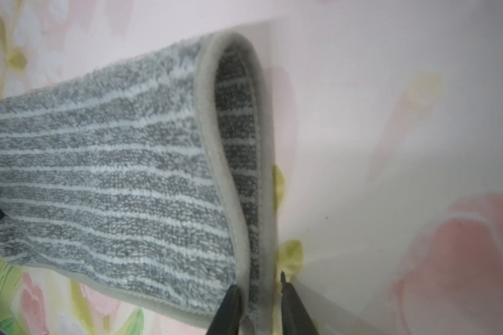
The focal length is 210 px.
In image space, the end effector points at the dishcloth at (110, 174) after moving up.
The lateral shift required before the jaws line up with the dishcloth at (110, 174) is 3.3 inches left.
Measured along the approach axis, the fingertips are short of the dishcloth at (110, 174) by 1.7 inches.
